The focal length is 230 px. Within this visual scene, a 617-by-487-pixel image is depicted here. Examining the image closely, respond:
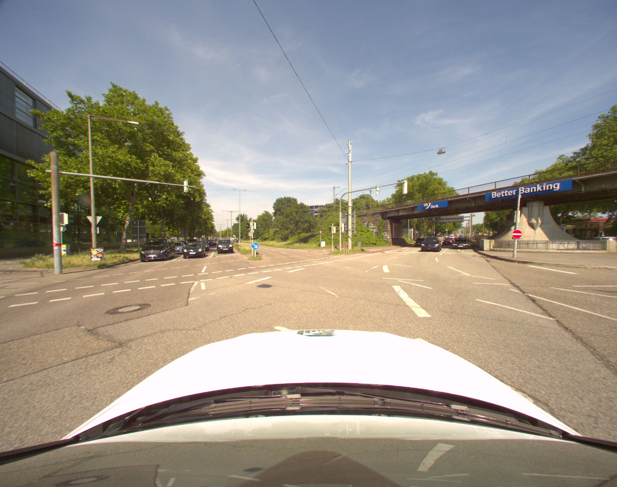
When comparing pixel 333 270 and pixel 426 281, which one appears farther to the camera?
pixel 333 270

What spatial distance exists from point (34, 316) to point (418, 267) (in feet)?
43.6

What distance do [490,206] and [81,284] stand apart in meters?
38.2

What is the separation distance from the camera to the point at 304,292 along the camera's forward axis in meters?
6.84

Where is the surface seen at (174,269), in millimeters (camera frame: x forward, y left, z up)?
(13758, 8244, -1595)

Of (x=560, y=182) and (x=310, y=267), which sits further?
(x=560, y=182)

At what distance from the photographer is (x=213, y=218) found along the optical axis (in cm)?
5321

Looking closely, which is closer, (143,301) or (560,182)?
(143,301)

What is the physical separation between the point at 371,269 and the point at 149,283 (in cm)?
976

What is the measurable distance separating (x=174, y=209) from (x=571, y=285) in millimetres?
38505

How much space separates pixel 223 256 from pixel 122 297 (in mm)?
15074

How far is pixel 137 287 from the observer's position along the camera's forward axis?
27.8 feet

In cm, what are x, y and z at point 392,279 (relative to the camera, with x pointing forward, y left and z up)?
(862, -298, -138)

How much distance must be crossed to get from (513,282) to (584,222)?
101034mm

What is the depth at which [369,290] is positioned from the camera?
22.4 feet

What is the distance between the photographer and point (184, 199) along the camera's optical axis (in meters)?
35.7

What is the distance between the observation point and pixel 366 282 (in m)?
8.03

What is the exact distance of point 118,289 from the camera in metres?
7.96

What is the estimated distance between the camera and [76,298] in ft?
23.2

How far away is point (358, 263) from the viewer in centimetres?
1438

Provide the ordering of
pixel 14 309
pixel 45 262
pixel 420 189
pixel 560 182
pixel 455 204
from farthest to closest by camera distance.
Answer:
pixel 420 189, pixel 455 204, pixel 560 182, pixel 45 262, pixel 14 309

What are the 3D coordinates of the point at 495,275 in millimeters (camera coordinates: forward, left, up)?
(9133, -7228, -1321)

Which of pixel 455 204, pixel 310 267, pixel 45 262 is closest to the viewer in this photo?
pixel 310 267
